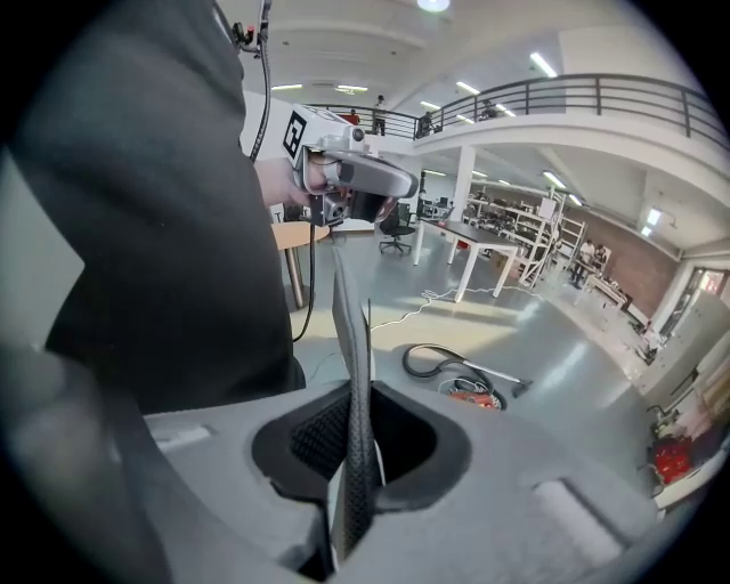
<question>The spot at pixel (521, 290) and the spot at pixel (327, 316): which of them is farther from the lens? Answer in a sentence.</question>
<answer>Checking the spot at pixel (521, 290) against the spot at pixel (327, 316), the farther from the camera turns out to be the spot at pixel (521, 290).</answer>
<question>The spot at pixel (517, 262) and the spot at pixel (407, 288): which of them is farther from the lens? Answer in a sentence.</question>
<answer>Checking the spot at pixel (517, 262) against the spot at pixel (407, 288), the farther from the camera turns out to be the spot at pixel (517, 262).</answer>
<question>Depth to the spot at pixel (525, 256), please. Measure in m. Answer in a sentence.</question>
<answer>In camera coordinates, the spot at pixel (525, 256) has a depth of 2.41 metres.</answer>
